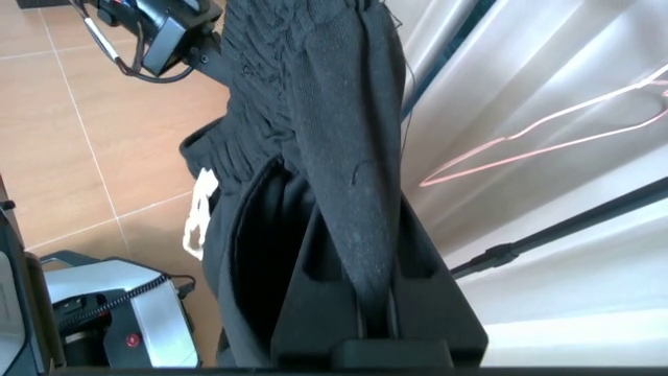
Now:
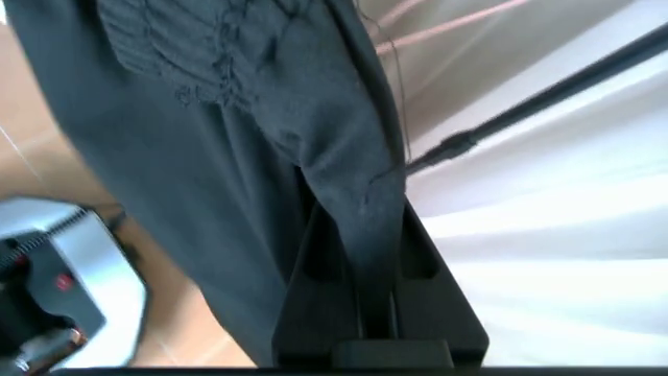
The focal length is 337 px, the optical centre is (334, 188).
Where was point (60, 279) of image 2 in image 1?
[130, 337]
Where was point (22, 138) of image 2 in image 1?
[123, 210]
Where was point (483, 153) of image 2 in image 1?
[527, 265]
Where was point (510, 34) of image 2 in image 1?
[545, 166]
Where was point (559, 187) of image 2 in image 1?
[605, 306]
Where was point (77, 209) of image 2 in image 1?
[158, 275]
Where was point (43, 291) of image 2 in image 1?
[114, 347]
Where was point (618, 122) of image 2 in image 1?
[652, 249]
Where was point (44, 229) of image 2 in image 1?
[128, 289]
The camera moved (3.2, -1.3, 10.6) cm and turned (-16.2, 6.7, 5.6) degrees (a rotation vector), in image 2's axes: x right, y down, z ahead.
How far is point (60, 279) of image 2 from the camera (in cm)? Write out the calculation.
Same point in image 1: (130, 337)
Lens distortion: too large to triangulate
Estimated depth ≈ 72.8 cm
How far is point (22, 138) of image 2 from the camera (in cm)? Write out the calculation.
Same point in image 1: (123, 210)
Lens distortion: too large to triangulate
Estimated depth ≈ 96.1 cm
